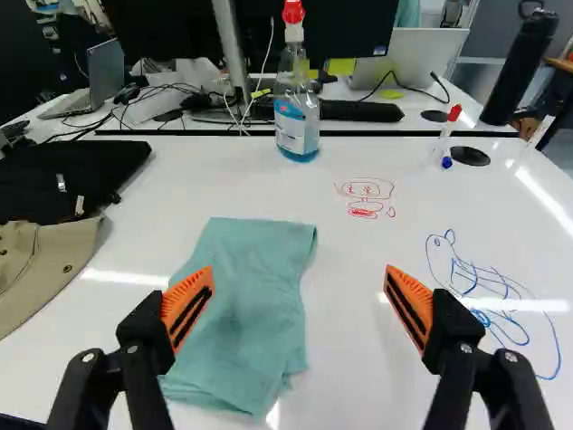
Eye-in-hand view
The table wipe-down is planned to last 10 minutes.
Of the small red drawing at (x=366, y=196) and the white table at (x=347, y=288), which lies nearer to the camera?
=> The white table.
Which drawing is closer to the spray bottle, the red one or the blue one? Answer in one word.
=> Red
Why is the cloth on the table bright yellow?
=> The cloth on the table is actually teal, not yellow.
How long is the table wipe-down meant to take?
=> 10 minutes
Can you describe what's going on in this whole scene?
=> Two grippers with orange and black fingertips reach over a glossy white table holding a teal cloth, a spray bottle and marker drawings in red and blue. A tan hat and a black fabric item lie on the left. Behind them are laptops, monitors and a tangle of cables.
